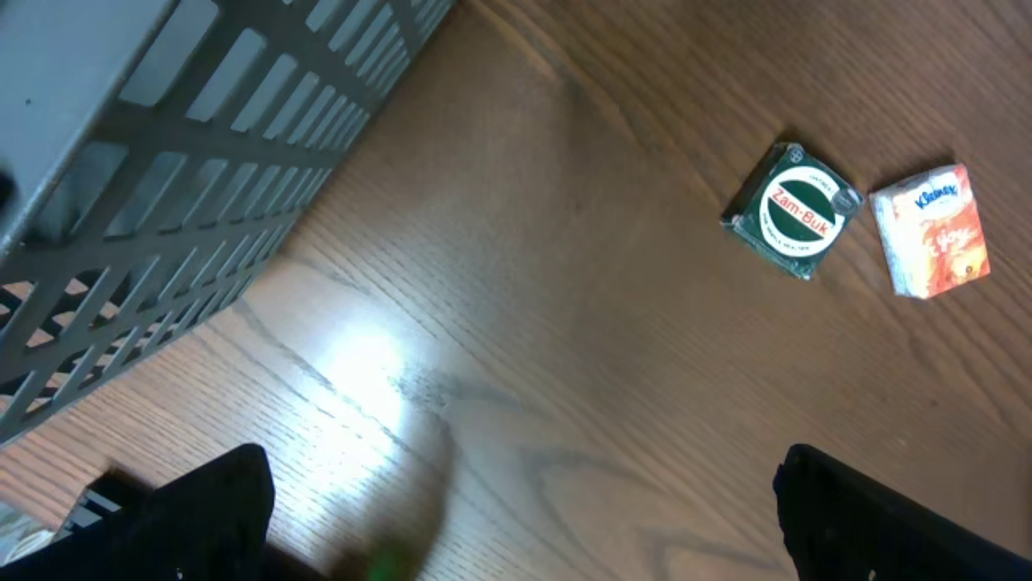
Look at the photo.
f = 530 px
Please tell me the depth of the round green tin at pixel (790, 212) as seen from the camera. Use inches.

12.8 in

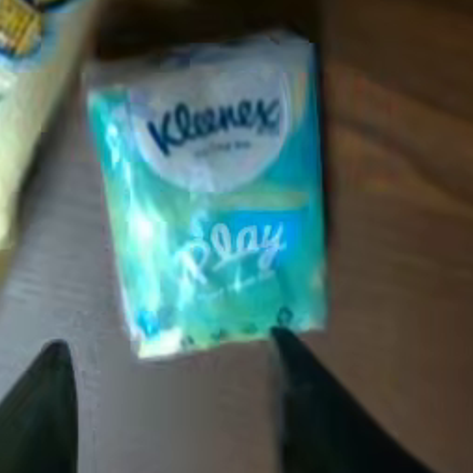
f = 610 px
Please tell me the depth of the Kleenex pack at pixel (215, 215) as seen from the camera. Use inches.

5.5 in

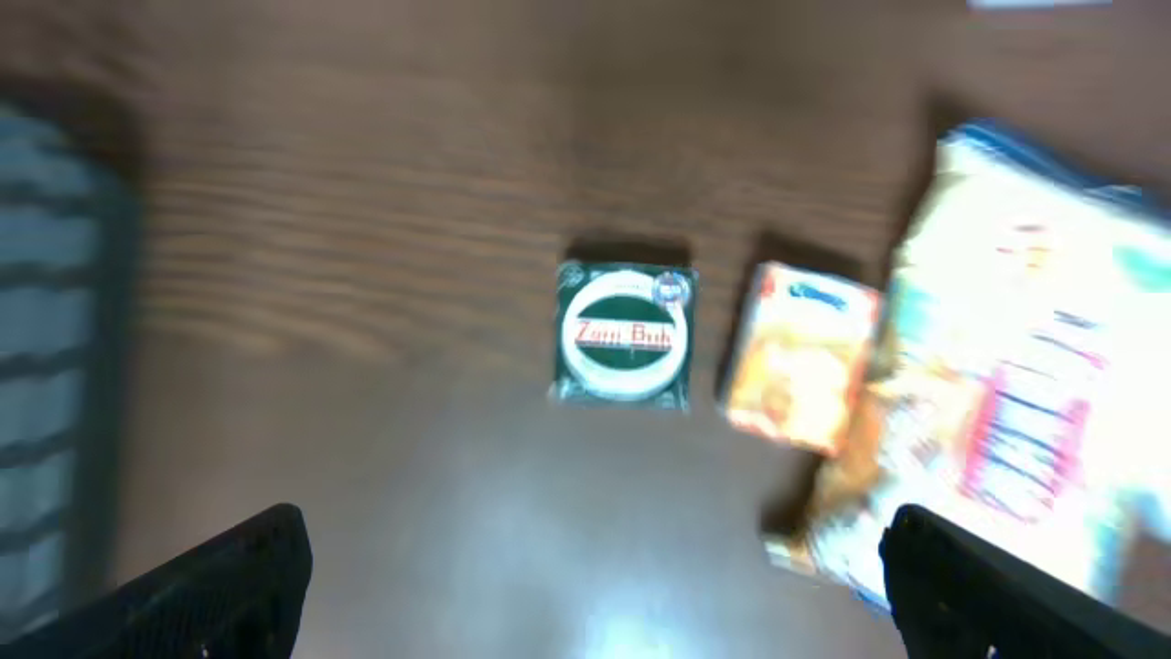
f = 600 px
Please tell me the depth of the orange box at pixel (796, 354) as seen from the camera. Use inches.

10.1 in

